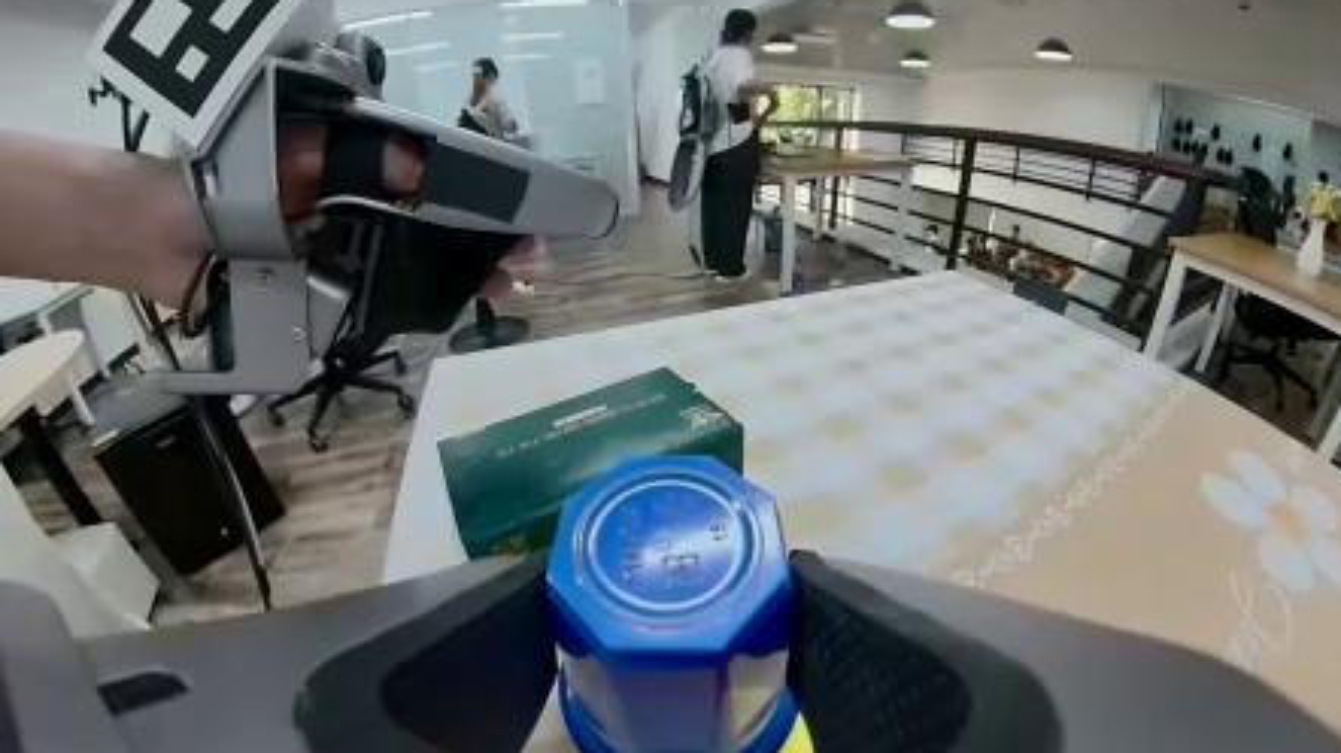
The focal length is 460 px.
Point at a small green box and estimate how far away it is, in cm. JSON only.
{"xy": [514, 475], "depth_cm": 21.5}
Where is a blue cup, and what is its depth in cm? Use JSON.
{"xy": [668, 584], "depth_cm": 7.7}
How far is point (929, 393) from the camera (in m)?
0.39
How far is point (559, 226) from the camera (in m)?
0.17
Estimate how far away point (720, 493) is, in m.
0.09
